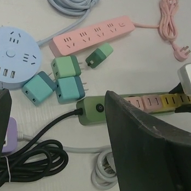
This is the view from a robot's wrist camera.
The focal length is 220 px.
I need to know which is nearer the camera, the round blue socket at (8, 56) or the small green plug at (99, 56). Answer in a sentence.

Checking the round blue socket at (8, 56) against the small green plug at (99, 56), the one with less depth is the round blue socket.

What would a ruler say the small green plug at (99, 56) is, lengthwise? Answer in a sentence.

Judging from the image, the small green plug at (99, 56) is about 63 mm long.

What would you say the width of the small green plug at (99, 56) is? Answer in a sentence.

The breadth of the small green plug at (99, 56) is about 27 mm.

